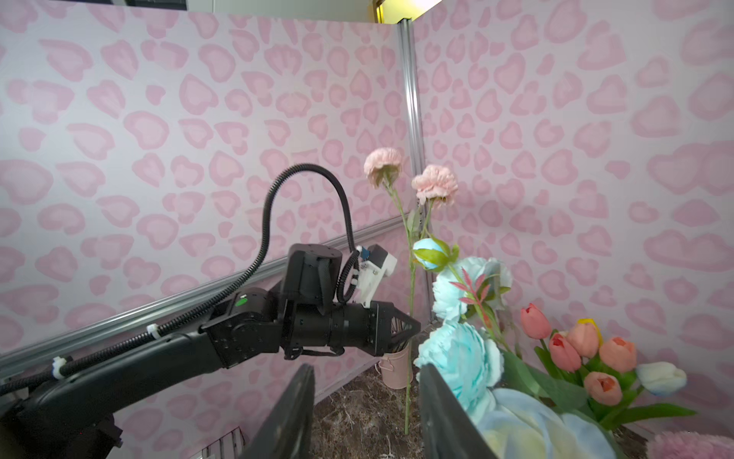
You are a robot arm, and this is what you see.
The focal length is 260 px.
> How far back from the lens is the spot at pixel (169, 408)?
0.610m
> what is distance of the spot at pixel (225, 124) to the camera
0.593m
> what depth is the spot at pixel (544, 70) at
0.542m
> Find the depth of the spot at pixel (220, 365).
0.292m
> What's the depth to the spot at pixel (604, 441)?
0.131m
> Of the spot at pixel (352, 101) and the spot at pixel (155, 17), which sits deeper in the scene?
the spot at pixel (352, 101)
> Say how far the spot at pixel (169, 408) is from the spot at pixel (155, 17).
0.797m
